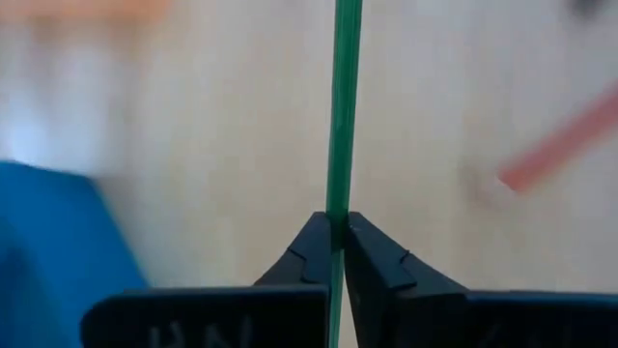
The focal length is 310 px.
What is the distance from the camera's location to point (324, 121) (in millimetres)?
201

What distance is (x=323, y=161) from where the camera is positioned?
0.201m

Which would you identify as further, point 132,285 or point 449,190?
point 132,285

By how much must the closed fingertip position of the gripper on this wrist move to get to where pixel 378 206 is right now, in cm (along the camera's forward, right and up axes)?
(8.1, 3.0, 0.2)

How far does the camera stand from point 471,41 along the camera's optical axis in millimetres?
173

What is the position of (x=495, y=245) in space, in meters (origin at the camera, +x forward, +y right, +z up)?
(0.169, 0.101, -0.037)

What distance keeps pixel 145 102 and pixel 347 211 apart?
0.219m

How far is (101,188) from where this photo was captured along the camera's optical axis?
264 mm

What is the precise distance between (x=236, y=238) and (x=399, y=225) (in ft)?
0.370

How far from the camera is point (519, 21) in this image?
16.6 cm

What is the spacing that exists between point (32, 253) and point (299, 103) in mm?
184

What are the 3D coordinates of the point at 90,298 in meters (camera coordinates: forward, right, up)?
(0.193, -0.139, -0.075)

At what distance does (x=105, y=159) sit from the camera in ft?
0.862

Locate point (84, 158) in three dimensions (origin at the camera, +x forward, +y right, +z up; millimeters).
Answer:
(270, -199, 17)

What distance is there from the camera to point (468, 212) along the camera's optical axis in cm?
17.4

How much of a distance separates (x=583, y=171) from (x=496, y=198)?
4.2 cm

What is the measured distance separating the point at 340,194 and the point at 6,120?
0.374m

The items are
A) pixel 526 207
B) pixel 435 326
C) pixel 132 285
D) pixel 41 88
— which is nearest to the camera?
pixel 435 326

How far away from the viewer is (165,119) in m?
0.242

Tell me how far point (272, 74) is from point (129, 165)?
14.2cm

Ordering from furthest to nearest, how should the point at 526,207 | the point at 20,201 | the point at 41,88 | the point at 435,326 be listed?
the point at 41,88, the point at 20,201, the point at 526,207, the point at 435,326

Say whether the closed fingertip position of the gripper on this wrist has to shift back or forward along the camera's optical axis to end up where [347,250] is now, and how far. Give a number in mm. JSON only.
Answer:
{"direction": "back", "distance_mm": 20}

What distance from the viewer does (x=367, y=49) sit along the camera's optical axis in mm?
192

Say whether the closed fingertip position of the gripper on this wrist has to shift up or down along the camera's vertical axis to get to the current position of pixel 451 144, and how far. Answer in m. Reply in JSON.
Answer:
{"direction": "up", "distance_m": 0.038}

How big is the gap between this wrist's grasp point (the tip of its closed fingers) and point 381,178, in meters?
0.088

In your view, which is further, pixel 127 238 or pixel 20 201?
pixel 127 238
